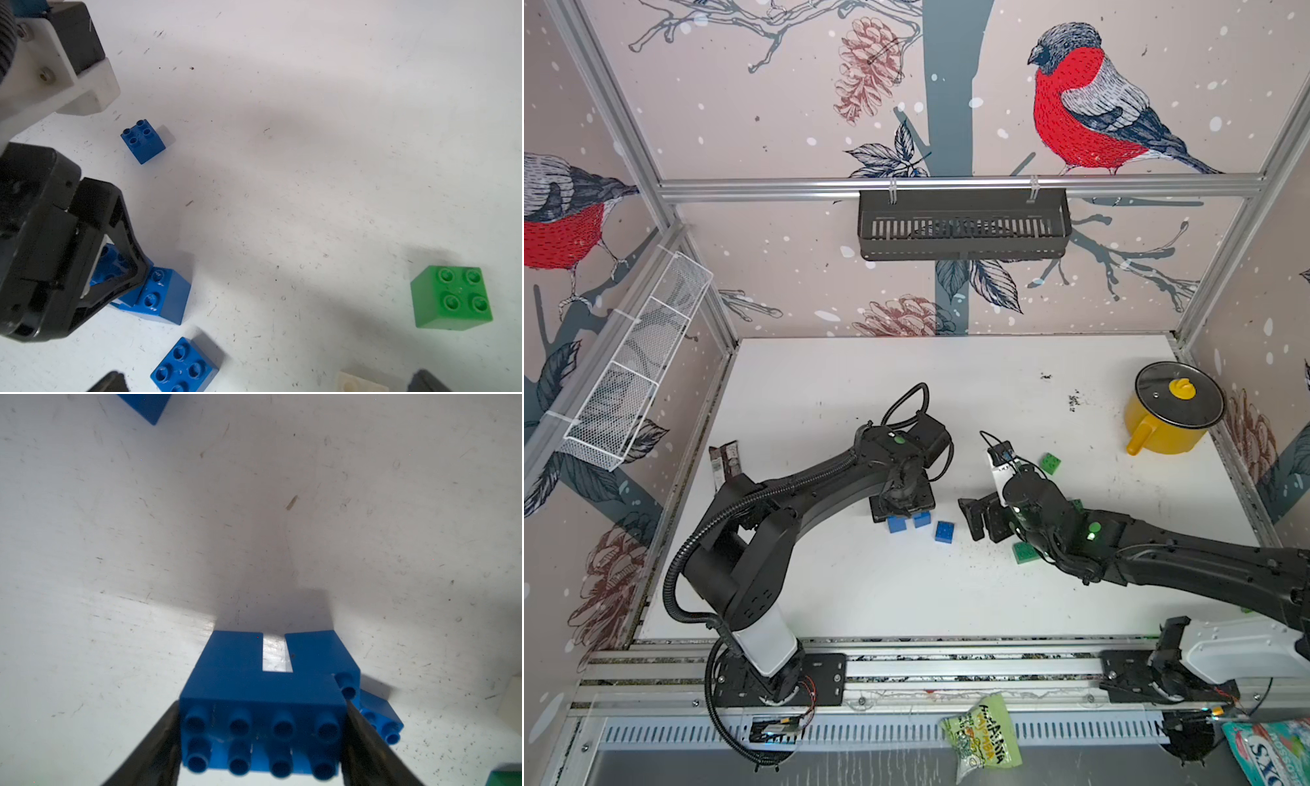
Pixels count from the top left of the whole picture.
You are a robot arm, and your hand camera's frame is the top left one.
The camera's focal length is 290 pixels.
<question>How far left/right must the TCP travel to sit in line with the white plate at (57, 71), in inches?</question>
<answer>Roughly 4.1 inches left for the white plate at (57, 71).</answer>
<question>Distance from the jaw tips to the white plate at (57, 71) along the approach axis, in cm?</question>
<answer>9.4 centimetres or so.</answer>
